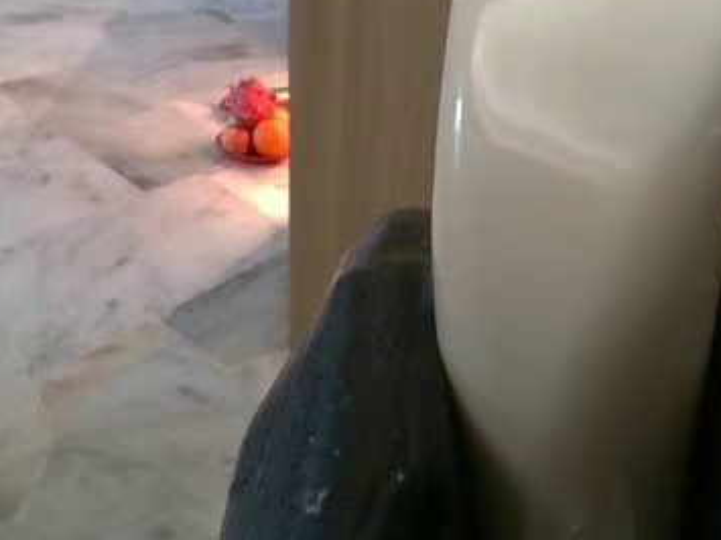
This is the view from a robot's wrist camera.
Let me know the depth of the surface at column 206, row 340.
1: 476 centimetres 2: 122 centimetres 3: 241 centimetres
2
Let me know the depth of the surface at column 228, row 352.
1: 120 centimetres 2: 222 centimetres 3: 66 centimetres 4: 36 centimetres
1
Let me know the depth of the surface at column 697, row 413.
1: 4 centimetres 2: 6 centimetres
2
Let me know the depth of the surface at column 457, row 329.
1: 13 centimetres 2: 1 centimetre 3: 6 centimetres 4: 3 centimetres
3
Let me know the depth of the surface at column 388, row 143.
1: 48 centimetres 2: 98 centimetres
2
